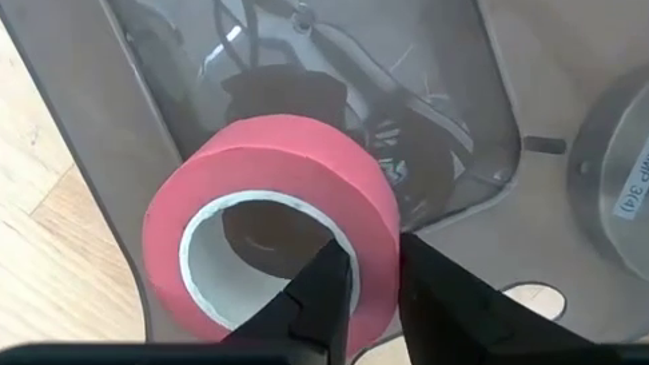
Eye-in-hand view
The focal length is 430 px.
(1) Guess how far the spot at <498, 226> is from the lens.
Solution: 6.5 in
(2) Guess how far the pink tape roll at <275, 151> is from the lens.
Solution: 3.6 in
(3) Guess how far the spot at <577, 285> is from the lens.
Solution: 6.8 in
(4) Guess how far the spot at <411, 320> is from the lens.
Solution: 3.5 in
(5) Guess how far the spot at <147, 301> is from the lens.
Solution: 6.6 in
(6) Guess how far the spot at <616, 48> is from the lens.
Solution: 6.4 in
